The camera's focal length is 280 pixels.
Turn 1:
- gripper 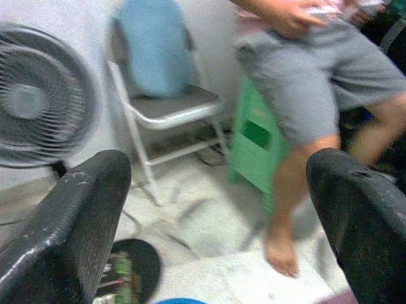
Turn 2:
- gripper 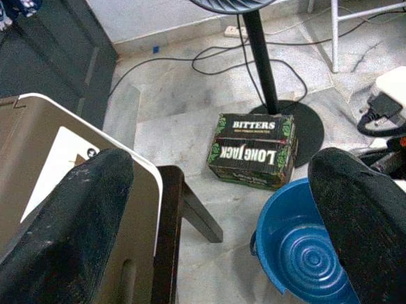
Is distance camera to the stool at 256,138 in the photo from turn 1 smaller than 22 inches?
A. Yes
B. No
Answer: B
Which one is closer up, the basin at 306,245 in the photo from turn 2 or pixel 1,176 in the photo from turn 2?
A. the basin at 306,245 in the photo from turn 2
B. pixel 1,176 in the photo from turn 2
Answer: B
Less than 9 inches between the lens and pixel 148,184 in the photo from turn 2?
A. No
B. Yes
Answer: A
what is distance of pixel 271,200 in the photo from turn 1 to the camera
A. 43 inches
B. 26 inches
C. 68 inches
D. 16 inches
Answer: A
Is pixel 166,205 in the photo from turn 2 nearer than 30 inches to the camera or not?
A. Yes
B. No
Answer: A
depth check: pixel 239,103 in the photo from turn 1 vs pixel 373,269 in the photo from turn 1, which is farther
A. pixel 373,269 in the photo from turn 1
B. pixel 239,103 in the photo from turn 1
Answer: B
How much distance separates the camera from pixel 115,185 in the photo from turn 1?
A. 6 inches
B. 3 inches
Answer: B
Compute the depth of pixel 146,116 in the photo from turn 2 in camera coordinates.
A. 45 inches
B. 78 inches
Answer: A
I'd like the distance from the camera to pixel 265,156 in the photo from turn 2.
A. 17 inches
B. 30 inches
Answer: B
